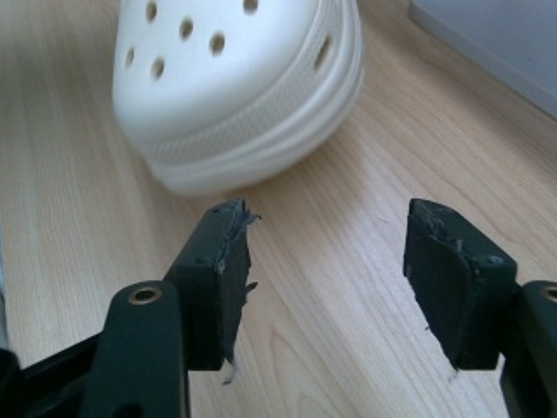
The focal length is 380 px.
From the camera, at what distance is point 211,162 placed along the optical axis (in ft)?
0.533

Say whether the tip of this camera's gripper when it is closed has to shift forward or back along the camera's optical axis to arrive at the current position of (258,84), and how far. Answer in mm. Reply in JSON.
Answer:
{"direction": "forward", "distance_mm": 30}

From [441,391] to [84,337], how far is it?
0.580 feet

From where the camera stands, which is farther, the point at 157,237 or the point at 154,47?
the point at 157,237

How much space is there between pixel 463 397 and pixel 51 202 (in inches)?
10.23

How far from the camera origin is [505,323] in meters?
0.071

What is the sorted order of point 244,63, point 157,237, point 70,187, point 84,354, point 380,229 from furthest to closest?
point 70,187, point 157,237, point 380,229, point 244,63, point 84,354

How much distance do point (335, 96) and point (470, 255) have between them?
0.361ft

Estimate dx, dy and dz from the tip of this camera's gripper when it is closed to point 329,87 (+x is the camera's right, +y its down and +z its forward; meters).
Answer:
(0.008, -0.058, 0.049)

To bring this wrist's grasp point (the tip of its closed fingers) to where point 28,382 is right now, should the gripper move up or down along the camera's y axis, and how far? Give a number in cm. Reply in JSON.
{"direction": "down", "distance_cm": 2.1}

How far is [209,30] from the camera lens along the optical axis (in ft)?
0.467

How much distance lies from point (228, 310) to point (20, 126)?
0.301 m

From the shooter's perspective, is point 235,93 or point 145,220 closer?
point 235,93

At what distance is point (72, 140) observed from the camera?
0.278 m

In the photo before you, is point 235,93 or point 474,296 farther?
point 235,93

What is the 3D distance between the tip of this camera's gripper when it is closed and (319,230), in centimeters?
9.8

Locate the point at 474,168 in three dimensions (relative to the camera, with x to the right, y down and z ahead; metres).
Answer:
(0.113, -0.024, 0.213)

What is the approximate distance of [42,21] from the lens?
36.9 cm

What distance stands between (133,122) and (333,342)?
130mm

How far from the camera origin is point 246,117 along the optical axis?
148mm

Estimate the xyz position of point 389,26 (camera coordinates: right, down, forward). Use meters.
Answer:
(0.085, -0.140, 0.287)

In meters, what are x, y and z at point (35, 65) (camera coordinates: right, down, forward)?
(-0.209, -0.124, 0.334)

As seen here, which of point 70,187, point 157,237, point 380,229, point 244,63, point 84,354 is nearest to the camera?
point 84,354

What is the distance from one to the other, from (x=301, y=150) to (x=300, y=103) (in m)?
0.020

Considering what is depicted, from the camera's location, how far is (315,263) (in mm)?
200

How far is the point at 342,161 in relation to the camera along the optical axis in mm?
230

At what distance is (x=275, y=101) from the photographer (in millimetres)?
149
